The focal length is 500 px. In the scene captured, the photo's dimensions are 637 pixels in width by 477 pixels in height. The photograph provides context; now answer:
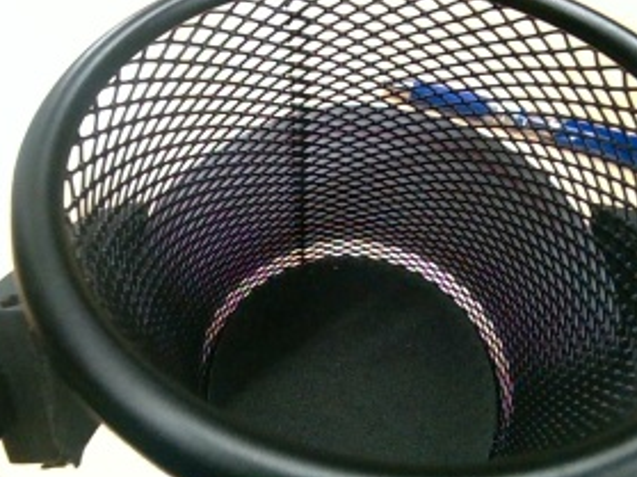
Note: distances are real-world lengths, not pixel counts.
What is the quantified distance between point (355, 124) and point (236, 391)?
8.1 centimetres

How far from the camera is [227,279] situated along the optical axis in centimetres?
14.7

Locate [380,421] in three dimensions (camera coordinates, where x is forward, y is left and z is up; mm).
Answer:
(132, -16, -49)

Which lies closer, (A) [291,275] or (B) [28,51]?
(A) [291,275]

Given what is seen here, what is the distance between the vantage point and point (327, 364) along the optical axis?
0.143 metres

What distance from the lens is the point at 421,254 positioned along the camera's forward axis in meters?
0.161

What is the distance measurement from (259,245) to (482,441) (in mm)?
83

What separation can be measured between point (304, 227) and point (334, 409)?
0.057 meters

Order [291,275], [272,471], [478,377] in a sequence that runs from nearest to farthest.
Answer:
[272,471]
[478,377]
[291,275]

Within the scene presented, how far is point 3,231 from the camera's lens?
19.0 centimetres

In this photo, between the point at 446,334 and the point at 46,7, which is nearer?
the point at 446,334

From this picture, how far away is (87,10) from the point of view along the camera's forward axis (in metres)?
0.292

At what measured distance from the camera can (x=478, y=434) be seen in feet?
0.427

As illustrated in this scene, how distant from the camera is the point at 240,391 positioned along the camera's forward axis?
0.452 feet

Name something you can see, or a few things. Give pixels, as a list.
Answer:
- mesh cup (400,245)
- pen (537,131)

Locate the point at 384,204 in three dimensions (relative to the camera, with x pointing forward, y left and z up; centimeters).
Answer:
(15.4, -2.1, 1.1)

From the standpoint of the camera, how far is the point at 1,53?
261 millimetres

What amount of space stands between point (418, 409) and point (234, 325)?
0.195ft
